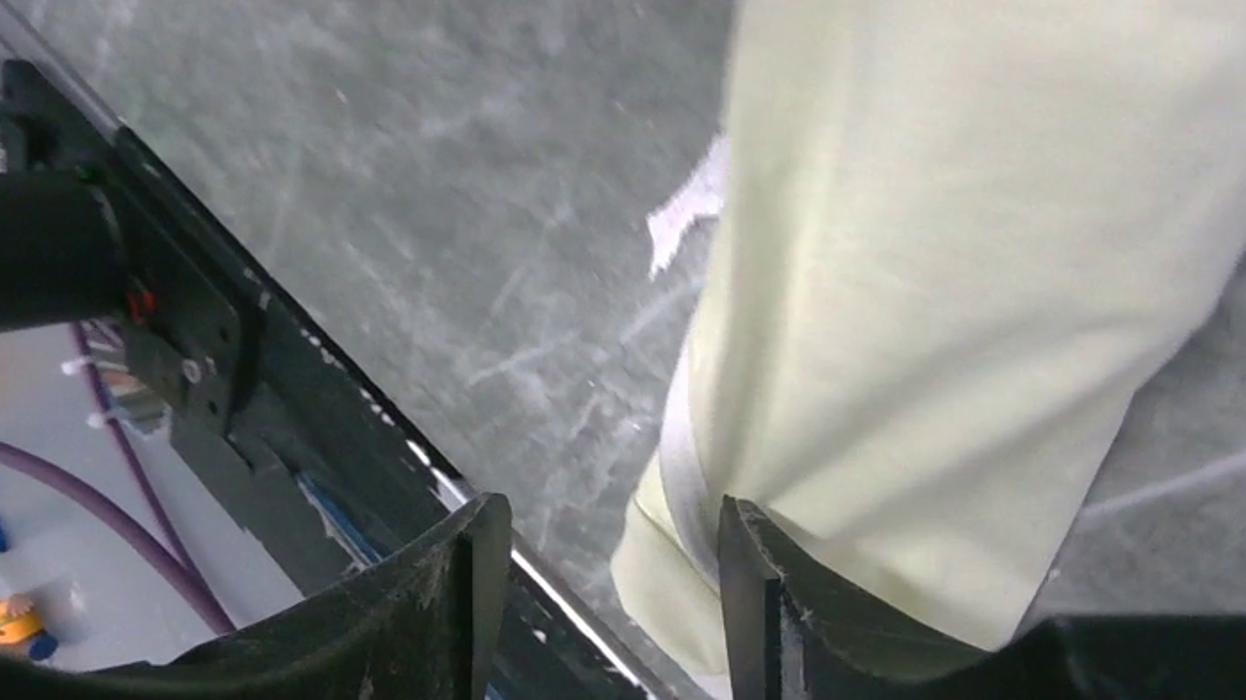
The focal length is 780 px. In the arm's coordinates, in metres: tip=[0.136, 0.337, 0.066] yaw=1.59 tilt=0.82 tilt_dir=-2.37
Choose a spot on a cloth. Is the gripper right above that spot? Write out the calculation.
Cloth: pixel (1011, 148)
Where the gripper would land: (698, 468)
Gap right in the image ≈ 0.053 m
Gap up in the image ≈ 0.067 m
Image right, in the arm's axes = (cos(yaw), sin(yaw)) = (cos(1.59), sin(1.59)) = (-0.019, 1.000)
Image up, in the arm's axes = (-sin(yaw), cos(yaw)) = (-1.000, -0.019)
Move = gap right · image right + gap up · image up = 0.053 · (-0.019, 1.000) + 0.067 · (-1.000, -0.019) = (-0.068, 0.052) m
Target = tip + move = (0.136, 0.337) + (-0.068, 0.052) = (0.068, 0.389) m
Distance to move = √((-0.068)² + 0.052²) = 0.086 m
Lined up (within 0.02 m)? 0.086 ≥ 0.02, so no
